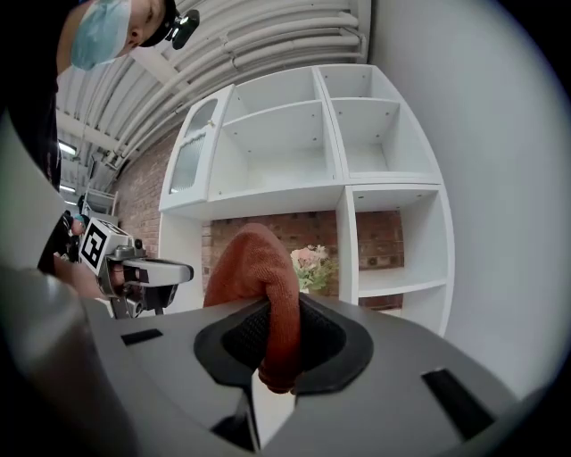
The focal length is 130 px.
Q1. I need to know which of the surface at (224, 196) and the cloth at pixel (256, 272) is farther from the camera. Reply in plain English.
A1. Of the surface at (224, 196) and the cloth at pixel (256, 272), the more distant from the viewpoint is the surface at (224, 196).

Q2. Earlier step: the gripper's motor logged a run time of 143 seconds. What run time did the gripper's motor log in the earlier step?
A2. The gripper's motor logged a run time of 143 seconds.

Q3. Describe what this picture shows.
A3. A wide-angle gripper view shows a gripped cloth in front of a white shelving unit against a brick wall, with a person in a face mask at the upper left and pipes along the ceiling.

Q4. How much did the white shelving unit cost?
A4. Can't tell from the photo

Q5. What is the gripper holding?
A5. A reddish-brown cloth

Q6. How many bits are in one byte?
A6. Eight bits

